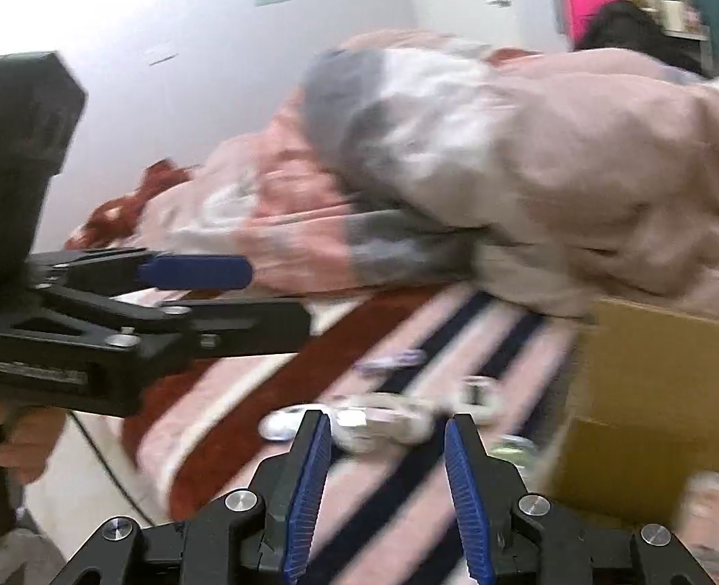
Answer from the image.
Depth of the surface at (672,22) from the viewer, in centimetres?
150.3 centimetres
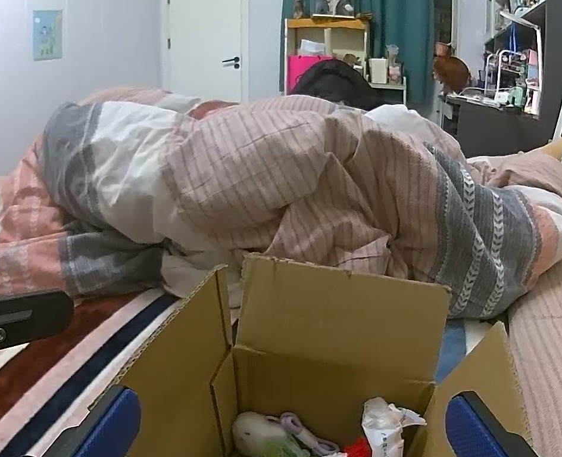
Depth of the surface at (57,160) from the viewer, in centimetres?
54.7 centimetres
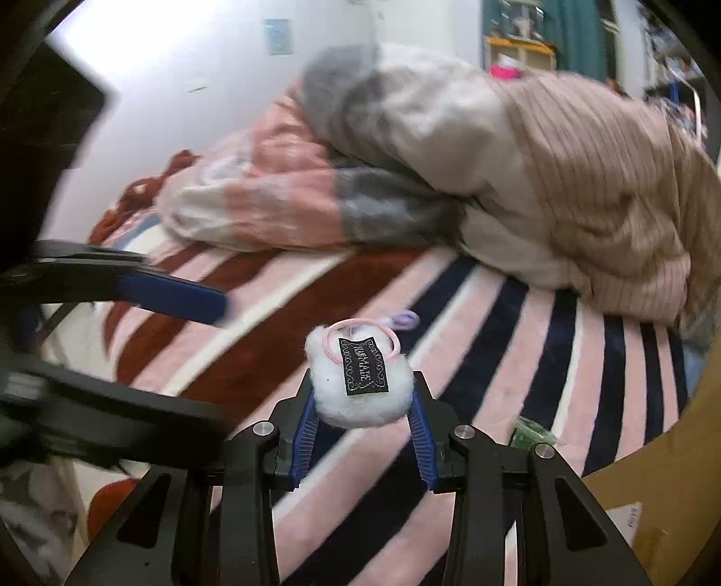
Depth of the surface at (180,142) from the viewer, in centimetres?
144.1 centimetres
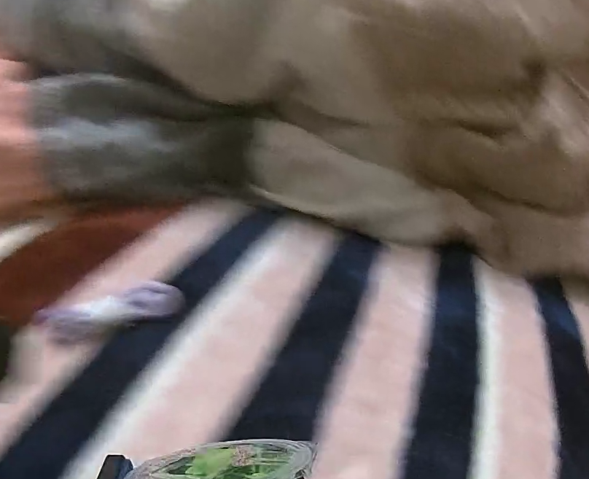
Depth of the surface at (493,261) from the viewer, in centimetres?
29.9 centimetres
